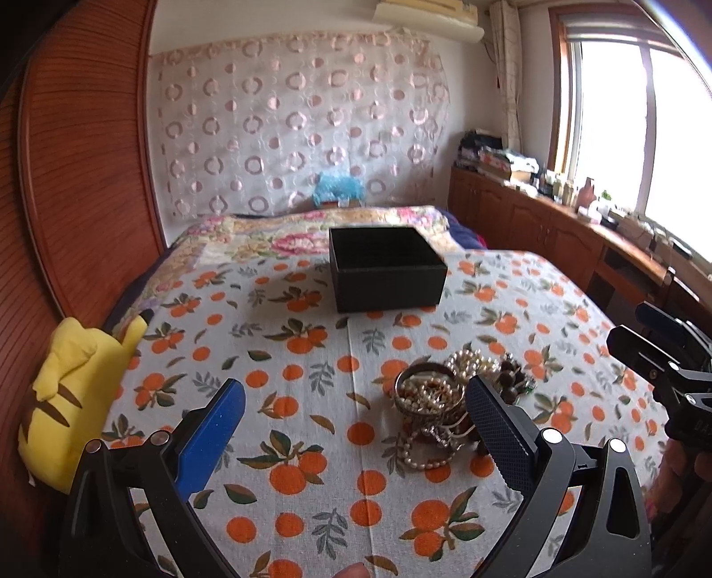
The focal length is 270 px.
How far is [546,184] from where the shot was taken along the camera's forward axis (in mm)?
1428

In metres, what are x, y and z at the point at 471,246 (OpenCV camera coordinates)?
(0.548, -0.265, 1.194)

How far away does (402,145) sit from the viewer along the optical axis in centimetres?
187.0

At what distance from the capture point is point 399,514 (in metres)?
0.143

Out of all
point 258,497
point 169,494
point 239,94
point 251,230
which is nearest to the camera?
point 169,494

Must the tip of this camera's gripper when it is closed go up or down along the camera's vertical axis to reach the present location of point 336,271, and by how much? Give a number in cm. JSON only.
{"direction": "up", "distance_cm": 6.8}

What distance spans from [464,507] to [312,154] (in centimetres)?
215.1

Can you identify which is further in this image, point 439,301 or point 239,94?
point 239,94

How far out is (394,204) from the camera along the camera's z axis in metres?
2.133

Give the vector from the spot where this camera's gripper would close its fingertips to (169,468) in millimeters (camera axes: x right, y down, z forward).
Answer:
(-51, 11, -79)

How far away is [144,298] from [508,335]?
925mm

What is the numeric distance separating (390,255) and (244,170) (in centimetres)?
186.9

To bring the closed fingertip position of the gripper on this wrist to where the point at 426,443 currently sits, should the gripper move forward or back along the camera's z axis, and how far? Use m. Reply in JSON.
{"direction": "forward", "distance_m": 0.058}

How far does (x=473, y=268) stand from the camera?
41.4cm

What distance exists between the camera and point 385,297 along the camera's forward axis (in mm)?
308

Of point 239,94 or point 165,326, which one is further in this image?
point 239,94

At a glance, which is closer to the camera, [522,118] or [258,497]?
[258,497]

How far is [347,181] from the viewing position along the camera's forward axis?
196.8 cm

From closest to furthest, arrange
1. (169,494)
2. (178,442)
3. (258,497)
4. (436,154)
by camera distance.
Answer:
(169,494), (178,442), (258,497), (436,154)

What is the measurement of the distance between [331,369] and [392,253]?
0.714 ft

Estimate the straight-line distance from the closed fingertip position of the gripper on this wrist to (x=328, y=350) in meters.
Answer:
0.141

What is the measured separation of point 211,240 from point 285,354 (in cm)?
110.2

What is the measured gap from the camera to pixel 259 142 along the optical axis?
1.673 meters

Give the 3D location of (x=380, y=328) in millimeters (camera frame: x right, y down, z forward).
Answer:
(28, 28, 296)

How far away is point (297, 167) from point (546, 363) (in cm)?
205.2

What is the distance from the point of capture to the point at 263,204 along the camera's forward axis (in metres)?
1.959

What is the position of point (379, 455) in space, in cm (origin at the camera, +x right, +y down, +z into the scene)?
(1.8, 11.4, 18.2)
